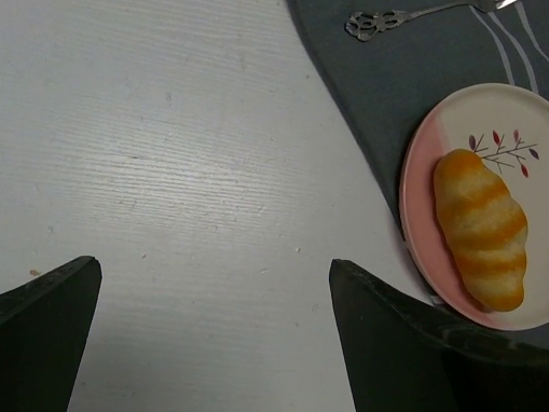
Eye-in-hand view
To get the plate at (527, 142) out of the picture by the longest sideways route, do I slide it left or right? left
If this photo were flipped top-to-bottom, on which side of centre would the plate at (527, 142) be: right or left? right
